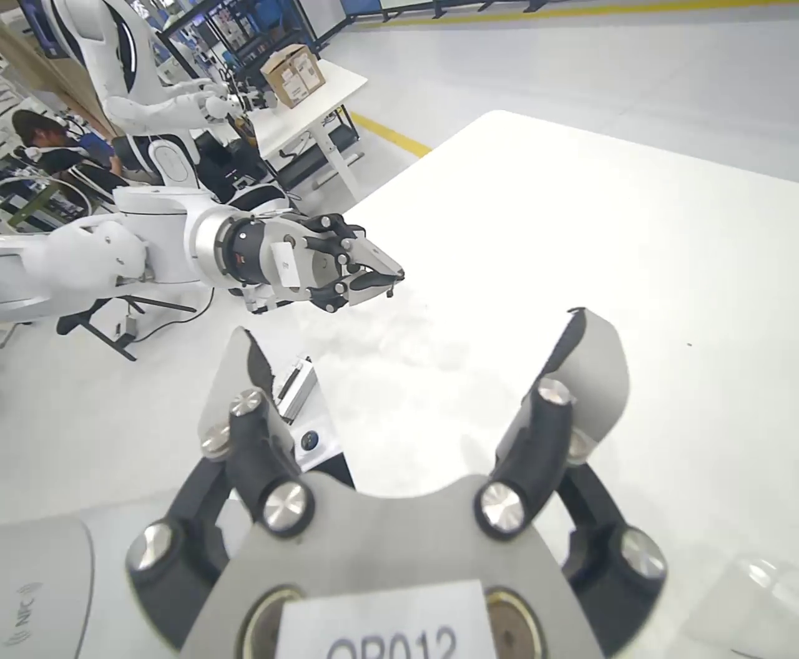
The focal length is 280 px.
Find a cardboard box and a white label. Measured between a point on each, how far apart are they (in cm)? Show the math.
Cardboard box: pixel (292, 72), depth ≈ 133.8 cm
White label: pixel (442, 621), depth ≈ 4.4 cm
Difference across the image ≈ 134.0 cm
Depth difference = 133.8 − 4.4 = 129.4 cm
Distance = √(difference across the image² + depth difference²) = √(134.0² + 129.4²) = 186.3 cm
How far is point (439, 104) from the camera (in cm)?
200.3
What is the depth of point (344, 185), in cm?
203.6
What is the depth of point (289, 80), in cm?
135.6
